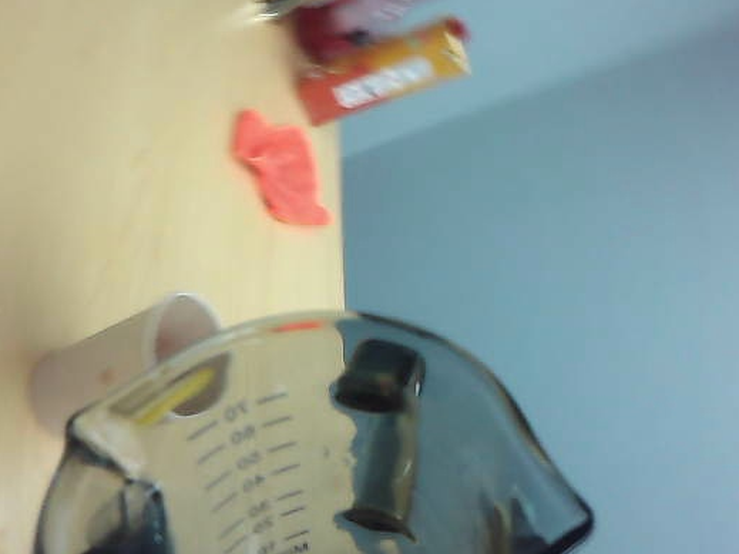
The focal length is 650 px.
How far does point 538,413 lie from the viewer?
5.581 feet

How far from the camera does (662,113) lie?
2.117m

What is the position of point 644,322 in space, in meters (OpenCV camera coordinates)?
(0.740, 0.123, 1.732)

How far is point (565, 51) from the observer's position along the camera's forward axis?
2285 mm

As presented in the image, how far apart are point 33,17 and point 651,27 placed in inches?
88.02

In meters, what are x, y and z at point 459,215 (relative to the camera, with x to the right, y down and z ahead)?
(0.310, -0.212, 2.221)

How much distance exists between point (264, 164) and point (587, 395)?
1270mm

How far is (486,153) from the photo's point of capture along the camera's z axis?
2.340 metres

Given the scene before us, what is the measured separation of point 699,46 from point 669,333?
1143mm

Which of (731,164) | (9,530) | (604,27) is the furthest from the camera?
(604,27)

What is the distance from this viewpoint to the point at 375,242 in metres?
2.317

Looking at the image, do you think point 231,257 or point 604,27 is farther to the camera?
point 604,27

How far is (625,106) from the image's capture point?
7.220 feet

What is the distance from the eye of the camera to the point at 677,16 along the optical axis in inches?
85.33

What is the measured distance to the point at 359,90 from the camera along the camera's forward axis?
0.877 m

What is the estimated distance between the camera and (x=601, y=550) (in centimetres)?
146.8

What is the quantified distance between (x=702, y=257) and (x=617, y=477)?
0.669 m

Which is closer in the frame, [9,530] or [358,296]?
[9,530]

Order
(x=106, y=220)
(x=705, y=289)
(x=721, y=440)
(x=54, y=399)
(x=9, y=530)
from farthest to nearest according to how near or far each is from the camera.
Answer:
(x=705, y=289)
(x=721, y=440)
(x=106, y=220)
(x=54, y=399)
(x=9, y=530)

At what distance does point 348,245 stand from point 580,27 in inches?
43.74

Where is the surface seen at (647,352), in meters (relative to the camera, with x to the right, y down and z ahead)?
(0.725, 0.197, 1.683)

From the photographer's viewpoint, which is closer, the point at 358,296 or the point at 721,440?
the point at 721,440

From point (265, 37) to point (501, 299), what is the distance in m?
1.288
